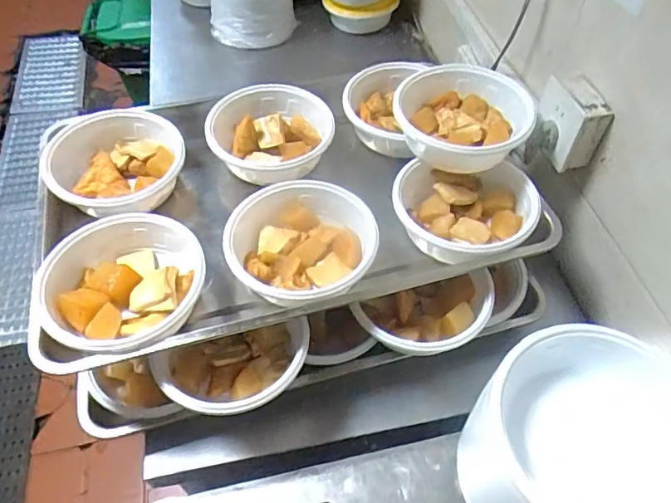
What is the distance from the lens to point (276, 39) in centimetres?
120.0

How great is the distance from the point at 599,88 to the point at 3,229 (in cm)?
213.7

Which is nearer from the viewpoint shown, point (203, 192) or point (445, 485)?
point (445, 485)

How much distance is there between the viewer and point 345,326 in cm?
72.7

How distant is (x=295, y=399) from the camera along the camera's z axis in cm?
63.0

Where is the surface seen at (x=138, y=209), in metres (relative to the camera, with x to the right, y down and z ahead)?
(-0.235, -0.050, 0.627)

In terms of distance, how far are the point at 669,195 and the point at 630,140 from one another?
0.271 feet

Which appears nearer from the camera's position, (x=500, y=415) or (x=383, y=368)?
(x=500, y=415)

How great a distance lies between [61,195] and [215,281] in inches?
8.52

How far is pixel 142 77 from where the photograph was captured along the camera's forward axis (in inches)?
80.29

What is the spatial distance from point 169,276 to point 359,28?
2.858 feet

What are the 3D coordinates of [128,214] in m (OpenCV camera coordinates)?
(-0.242, -0.043, 0.614)

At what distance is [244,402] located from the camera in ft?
1.789

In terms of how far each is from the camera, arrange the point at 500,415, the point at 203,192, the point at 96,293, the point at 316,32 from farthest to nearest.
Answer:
the point at 316,32, the point at 203,192, the point at 96,293, the point at 500,415

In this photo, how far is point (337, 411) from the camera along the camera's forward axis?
63.4 cm

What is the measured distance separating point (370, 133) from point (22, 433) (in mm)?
1395

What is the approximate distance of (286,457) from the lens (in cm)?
62.0

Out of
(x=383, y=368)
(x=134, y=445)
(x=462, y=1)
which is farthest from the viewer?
(x=134, y=445)

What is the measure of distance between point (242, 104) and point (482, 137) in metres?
0.357

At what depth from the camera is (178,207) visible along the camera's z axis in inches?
28.73

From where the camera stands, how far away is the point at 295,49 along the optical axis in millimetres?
1232

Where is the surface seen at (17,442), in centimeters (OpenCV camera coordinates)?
(-90.4, 54.5, 149.6)

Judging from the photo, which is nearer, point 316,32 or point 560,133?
point 560,133
